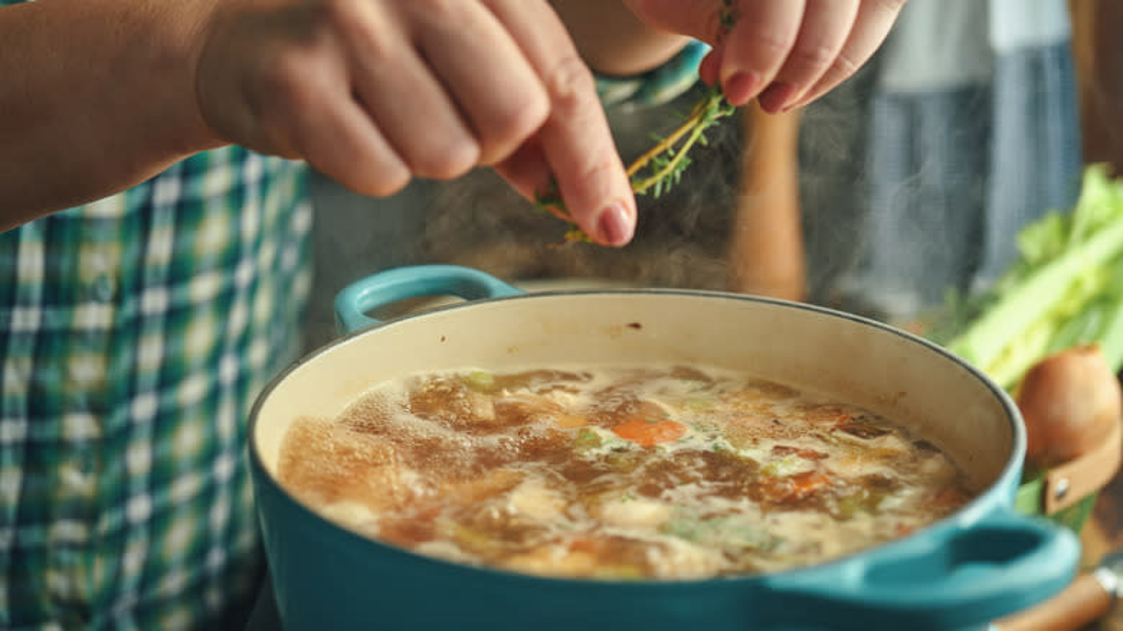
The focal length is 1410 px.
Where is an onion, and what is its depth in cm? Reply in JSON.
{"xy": [1069, 405], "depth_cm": 72.6}
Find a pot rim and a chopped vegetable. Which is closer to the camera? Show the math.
Pot rim: pixel (830, 565), depth ≈ 37.0 cm
Chopped vegetable: pixel (650, 431), depth ≈ 51.4 cm
Compare the depths: 37.0 < 51.4
Closer to the camera: pot rim
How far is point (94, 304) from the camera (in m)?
0.71
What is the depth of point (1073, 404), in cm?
72.7
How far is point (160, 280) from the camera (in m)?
0.73
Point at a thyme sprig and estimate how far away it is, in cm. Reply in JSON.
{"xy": [654, 159], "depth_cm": 50.4}
